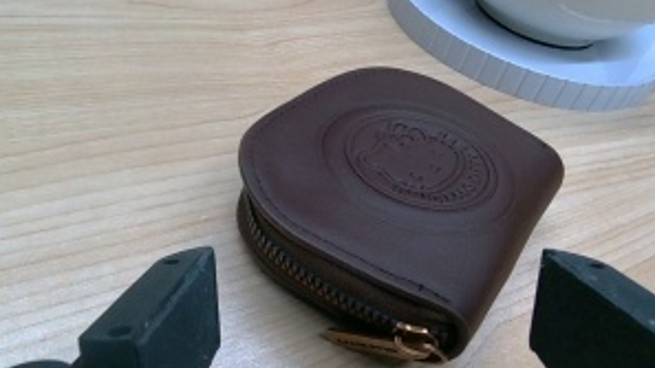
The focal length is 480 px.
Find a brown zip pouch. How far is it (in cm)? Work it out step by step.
Pixel: (400, 186)
Endpoints: (250, 130), (504, 280)
Size in pixels = √((504 - 250)² + (280 - 130)²) = 295 px
Real size ≈ 8.4 cm
Depth = focal length × real size / size in pixels = 480 × 8.4 / 295 = 13.7 cm
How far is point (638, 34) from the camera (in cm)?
29.3
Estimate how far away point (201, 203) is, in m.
0.16
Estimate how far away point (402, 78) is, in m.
0.18
